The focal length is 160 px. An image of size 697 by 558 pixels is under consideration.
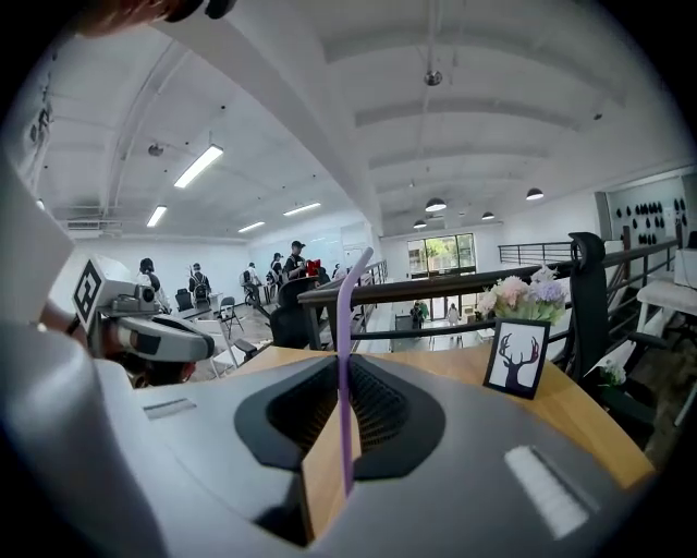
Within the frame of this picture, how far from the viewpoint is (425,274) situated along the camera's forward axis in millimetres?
6433

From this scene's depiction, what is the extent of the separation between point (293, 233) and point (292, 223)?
366 millimetres

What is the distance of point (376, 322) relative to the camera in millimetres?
2613

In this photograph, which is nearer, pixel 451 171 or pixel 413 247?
pixel 451 171

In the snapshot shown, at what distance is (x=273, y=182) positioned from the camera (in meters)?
4.068

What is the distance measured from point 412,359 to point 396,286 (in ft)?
1.012

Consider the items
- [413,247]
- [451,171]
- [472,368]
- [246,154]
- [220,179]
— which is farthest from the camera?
[413,247]

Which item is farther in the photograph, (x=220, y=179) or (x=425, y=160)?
(x=425, y=160)

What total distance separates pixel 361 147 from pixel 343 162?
7.721ft

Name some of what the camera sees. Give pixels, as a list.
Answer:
- straw [344,317]

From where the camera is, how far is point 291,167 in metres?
3.570

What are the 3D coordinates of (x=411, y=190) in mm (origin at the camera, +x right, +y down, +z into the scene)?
(2251, -3022, 5134)

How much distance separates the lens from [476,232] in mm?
5845

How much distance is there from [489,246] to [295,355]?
834.1 cm

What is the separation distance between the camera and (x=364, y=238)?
5.304 meters

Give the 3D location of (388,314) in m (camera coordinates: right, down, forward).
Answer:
(0.789, 0.723, 3.022)

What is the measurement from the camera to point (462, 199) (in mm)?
5421

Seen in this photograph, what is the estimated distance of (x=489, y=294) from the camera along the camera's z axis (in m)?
0.378
